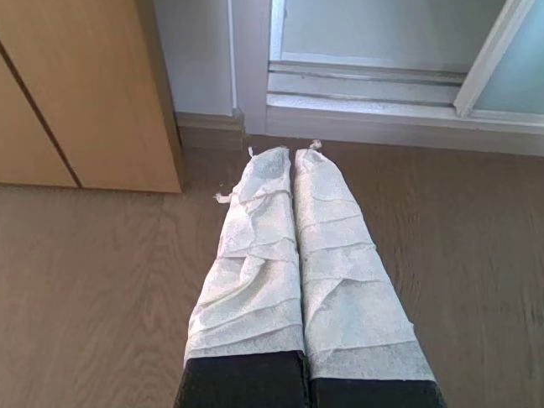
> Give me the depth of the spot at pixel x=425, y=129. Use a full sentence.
The spot at pixel x=425, y=129 lies at roughly 87.6 cm from the camera.
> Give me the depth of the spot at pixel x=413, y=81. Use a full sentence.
The spot at pixel x=413, y=81 lies at roughly 88.1 cm from the camera.
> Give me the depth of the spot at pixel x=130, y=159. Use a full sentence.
The spot at pixel x=130, y=159 lies at roughly 74.9 cm from the camera.
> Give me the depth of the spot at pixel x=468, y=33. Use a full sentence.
The spot at pixel x=468, y=33 lies at roughly 92.6 cm from the camera.
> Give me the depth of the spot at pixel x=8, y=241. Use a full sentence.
The spot at pixel x=8, y=241 lies at roughly 80.1 cm from the camera.
